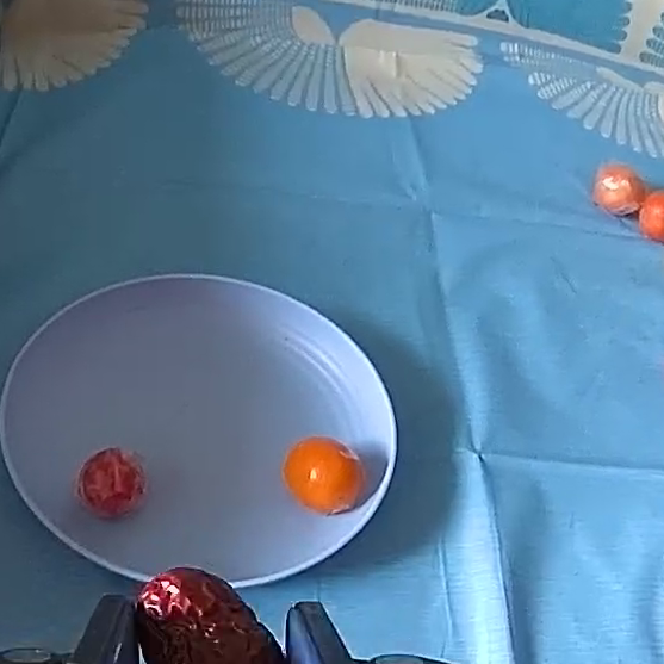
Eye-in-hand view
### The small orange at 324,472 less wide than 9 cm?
yes

